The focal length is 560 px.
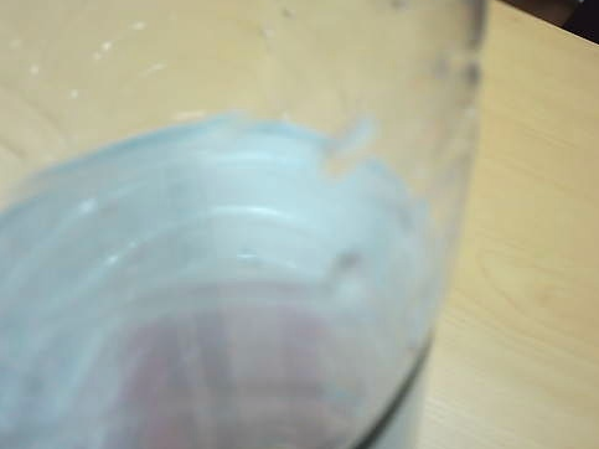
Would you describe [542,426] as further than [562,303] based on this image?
No

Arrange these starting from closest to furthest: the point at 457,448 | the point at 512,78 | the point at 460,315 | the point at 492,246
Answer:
the point at 457,448 < the point at 460,315 < the point at 492,246 < the point at 512,78

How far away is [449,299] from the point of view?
31.3 cm

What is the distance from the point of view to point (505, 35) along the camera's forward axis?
55.8cm

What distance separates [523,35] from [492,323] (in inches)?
14.93

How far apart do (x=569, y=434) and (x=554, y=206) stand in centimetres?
17.3

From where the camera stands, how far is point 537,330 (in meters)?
0.312

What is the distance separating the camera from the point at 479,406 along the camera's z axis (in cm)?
27.1

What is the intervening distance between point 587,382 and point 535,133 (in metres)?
0.223

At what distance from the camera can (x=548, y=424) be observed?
27.3 centimetres

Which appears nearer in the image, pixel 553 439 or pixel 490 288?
pixel 553 439

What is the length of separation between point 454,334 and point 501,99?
10.03 inches

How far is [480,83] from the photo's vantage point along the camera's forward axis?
1.577 ft

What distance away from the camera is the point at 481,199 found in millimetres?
379

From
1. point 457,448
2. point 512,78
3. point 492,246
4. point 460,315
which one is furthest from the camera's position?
point 512,78

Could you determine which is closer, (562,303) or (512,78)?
(562,303)

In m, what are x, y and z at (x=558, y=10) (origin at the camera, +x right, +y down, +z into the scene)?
(0.509, -0.420, 1.104)

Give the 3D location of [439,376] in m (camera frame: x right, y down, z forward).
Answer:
(0.069, 0.074, 0.277)

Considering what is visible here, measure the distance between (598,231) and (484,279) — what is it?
115 millimetres

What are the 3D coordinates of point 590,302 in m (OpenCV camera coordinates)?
(0.174, 0.046, 0.338)

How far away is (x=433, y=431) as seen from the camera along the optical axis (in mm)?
257

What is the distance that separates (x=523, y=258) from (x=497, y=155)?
0.329 feet

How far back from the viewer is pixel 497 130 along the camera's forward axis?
1.443ft
